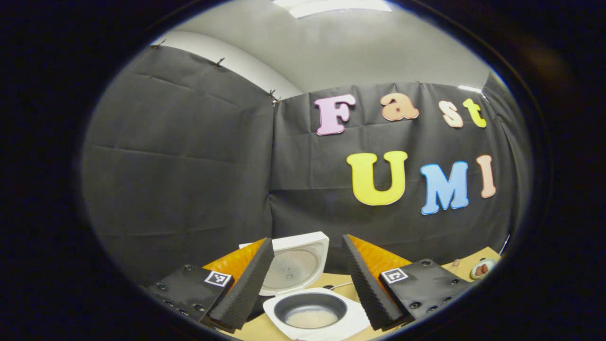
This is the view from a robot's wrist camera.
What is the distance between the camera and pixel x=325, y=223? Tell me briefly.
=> 0.826 metres.
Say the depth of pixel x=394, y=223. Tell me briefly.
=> I'd say 0.670 metres.
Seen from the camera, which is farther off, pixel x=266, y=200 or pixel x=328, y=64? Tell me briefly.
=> Pixel x=328, y=64 is deeper.
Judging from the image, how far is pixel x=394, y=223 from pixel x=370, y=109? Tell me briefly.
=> Roughly 0.810 metres.
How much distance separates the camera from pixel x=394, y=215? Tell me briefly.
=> 0.680 metres or so.
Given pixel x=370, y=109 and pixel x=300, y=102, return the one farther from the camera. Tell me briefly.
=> Pixel x=300, y=102, I'd say.
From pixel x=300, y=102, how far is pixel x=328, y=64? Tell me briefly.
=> I get 1.754 metres.
